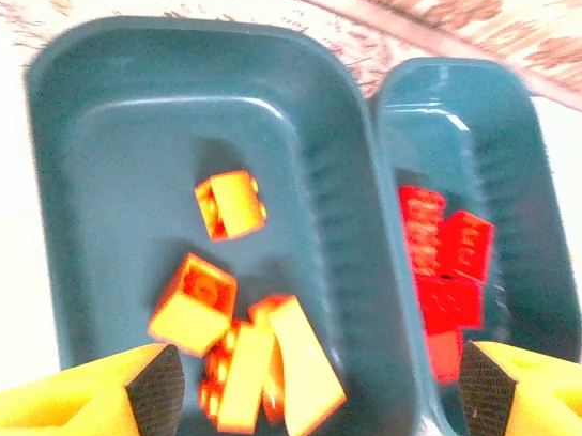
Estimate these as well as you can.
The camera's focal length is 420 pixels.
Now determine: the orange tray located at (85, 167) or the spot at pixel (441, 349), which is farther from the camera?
spot at pixel (441, 349)
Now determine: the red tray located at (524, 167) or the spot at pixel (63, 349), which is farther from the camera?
red tray located at (524, 167)
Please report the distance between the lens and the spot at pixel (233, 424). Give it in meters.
0.207
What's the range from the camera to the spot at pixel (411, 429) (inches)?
8.6
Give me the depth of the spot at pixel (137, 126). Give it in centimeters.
23.1
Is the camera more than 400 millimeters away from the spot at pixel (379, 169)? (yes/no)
no
